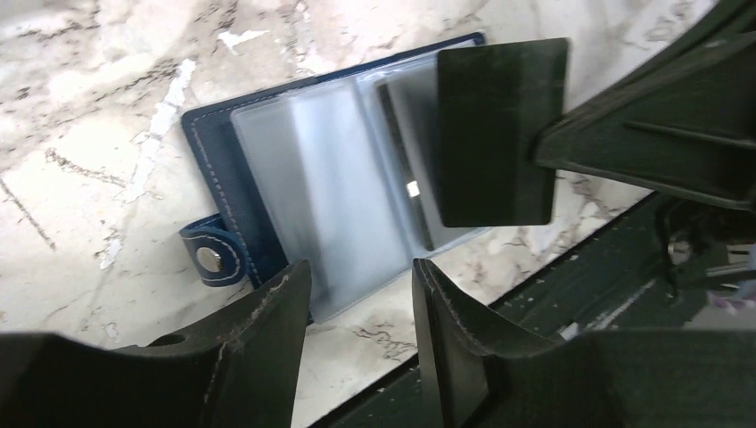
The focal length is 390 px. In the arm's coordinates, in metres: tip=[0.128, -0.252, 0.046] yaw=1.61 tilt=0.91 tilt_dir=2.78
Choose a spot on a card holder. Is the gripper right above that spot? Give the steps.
Card holder: at (326, 142)
Going straight down, the gripper lands at: (338, 257)
Gap right in the image ≈ -0.004 m
Gap up in the image ≈ 0.050 m
Image right, in the arm's axes = (cos(yaw), sin(yaw)) = (cos(1.61), sin(1.61)) = (-0.039, 0.999)
Image up, in the arm's axes = (-sin(yaw), cos(yaw)) = (-0.999, -0.039)
Move = gap right × image right + gap up × image up = -0.004 × (-0.039, 0.999) + 0.050 × (-0.999, -0.039) = (-0.050, -0.006) m
Goal = tip + move = (0.128, -0.252) + (-0.050, -0.006) = (0.078, -0.258) m
Distance to move = √((-0.050)² + (-0.006)²) = 0.050 m
Lined up (within 0.02 m)? 0.050 ≥ 0.02, so no
